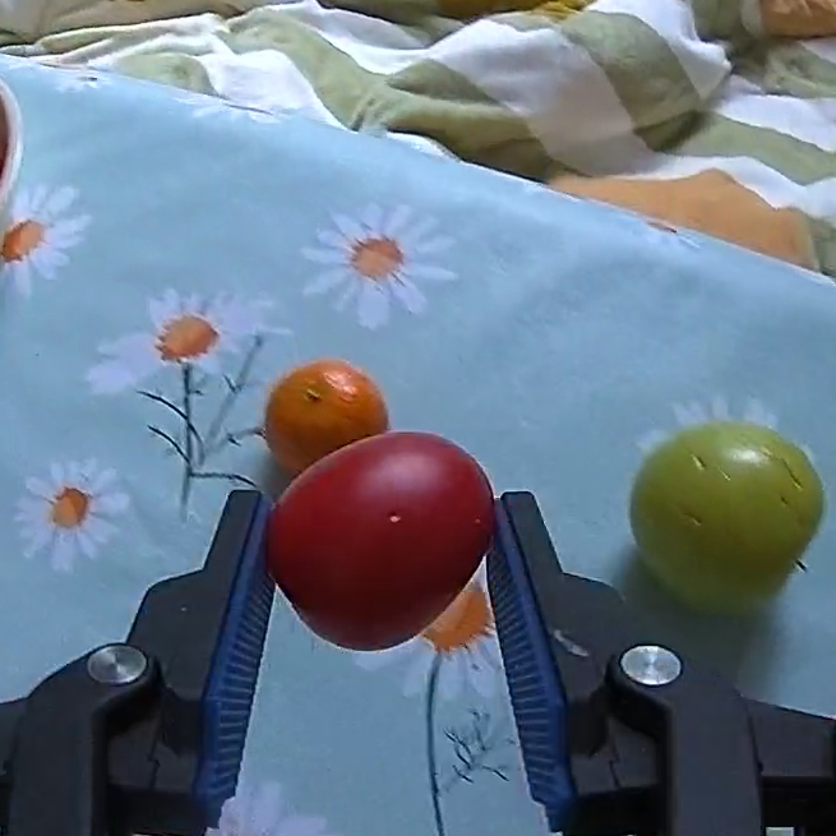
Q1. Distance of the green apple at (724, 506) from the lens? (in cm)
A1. 18.1 cm from the camera.

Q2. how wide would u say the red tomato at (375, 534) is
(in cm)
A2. I'd estimate 3.4 cm.

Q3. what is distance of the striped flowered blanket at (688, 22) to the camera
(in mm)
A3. Around 578 mm.

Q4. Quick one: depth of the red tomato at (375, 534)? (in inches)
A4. About 4.2 in from the camera.

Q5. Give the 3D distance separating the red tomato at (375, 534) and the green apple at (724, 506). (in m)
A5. My estimate is 0.117 m.

